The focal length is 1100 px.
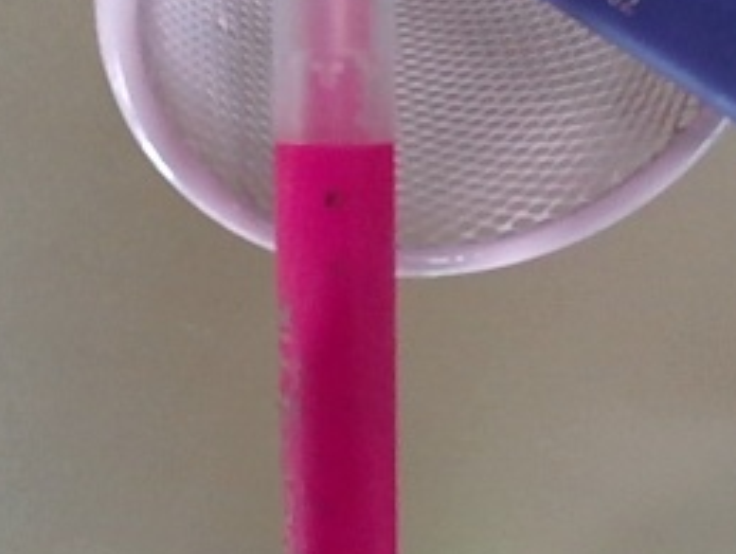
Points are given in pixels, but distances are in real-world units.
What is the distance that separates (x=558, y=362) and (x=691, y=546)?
0.153 m

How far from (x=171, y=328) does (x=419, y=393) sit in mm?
84

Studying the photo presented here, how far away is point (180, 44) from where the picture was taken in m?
0.156

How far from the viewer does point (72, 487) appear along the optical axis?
367 millimetres

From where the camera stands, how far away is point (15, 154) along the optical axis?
0.266m

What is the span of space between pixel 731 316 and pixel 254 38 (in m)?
0.221

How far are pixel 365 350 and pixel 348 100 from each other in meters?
0.028

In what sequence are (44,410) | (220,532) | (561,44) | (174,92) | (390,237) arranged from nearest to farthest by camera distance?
(390,237), (174,92), (561,44), (44,410), (220,532)

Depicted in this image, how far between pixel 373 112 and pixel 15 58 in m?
0.150

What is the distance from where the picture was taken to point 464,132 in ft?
0.580

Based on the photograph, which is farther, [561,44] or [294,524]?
[561,44]

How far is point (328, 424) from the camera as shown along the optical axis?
4.96 inches

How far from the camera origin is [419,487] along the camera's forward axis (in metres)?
0.391

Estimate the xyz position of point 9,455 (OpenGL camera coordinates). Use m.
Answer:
(-0.113, -0.057, -0.350)

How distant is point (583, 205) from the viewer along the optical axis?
166mm

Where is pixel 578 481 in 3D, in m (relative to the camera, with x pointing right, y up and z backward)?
(0.078, -0.076, -0.401)

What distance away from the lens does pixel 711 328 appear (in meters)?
0.343

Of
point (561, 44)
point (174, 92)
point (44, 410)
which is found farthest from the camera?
point (44, 410)

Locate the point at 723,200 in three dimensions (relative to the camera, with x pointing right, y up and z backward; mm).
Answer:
(99, 21, -303)

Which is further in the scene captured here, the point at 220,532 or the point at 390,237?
the point at 220,532

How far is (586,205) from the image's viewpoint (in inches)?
6.51

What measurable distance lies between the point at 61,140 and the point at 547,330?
0.153 m
